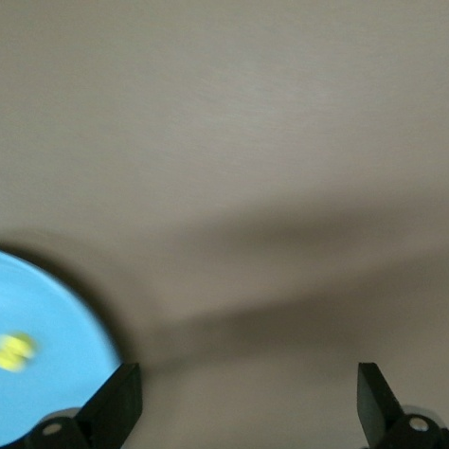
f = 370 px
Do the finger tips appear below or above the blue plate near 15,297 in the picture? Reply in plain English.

In the picture, the finger tips are below the blue plate near 15,297.

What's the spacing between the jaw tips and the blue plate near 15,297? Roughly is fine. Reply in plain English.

Distance is 0.18 m.

